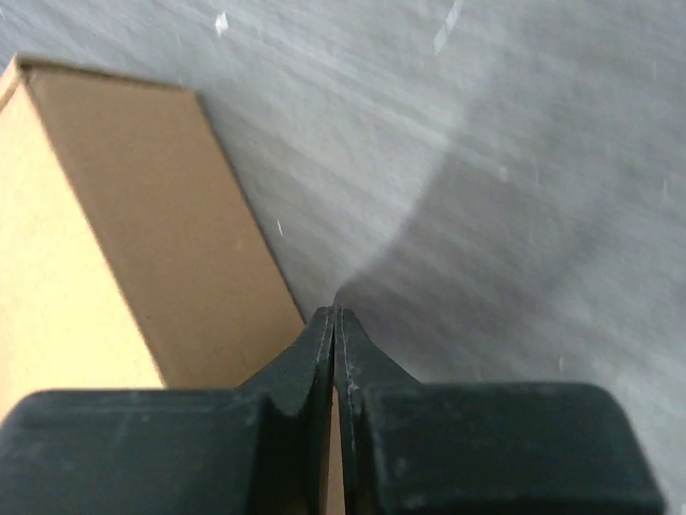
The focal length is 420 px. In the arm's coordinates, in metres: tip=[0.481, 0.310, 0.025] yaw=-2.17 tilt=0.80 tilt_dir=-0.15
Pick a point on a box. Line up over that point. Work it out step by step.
Box: at (142, 281)
Going straight down, the gripper lands at: (335, 310)
Error right in the picture ≈ -0.029 m
Error up in the picture ≈ 0.020 m
Picture right, in the arm's axes = (cos(yaw), sin(yaw)) = (cos(-2.17), sin(-2.17)) = (-0.564, -0.826)
Picture up, in the arm's axes = (-sin(yaw), cos(yaw)) = (0.826, -0.564)
Move = error right * picture right + error up * picture up = -0.029 * (-0.564, -0.826) + 0.020 * (0.826, -0.564) = (0.033, 0.013) m
New position = tip + move = (0.481, 0.310) + (0.033, 0.013) = (0.514, 0.323) m
Distance to move = sqrt(0.033^2 + 0.013^2) = 0.035 m
Lined up to begin with (within 0.02 m)? 0.035 >= 0.02, so no
